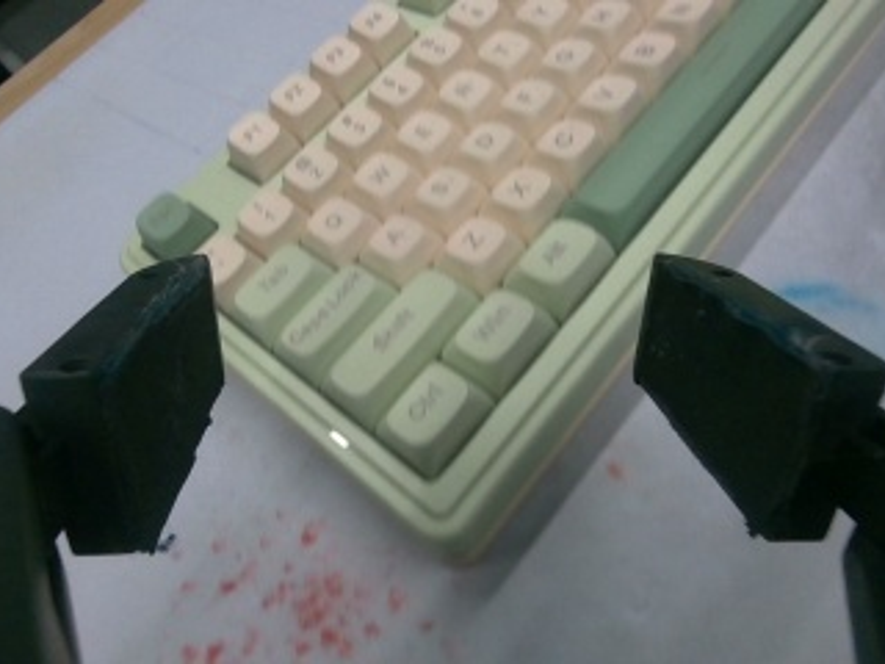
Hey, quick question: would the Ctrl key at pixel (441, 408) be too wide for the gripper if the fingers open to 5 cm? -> no
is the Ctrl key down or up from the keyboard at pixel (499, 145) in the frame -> down
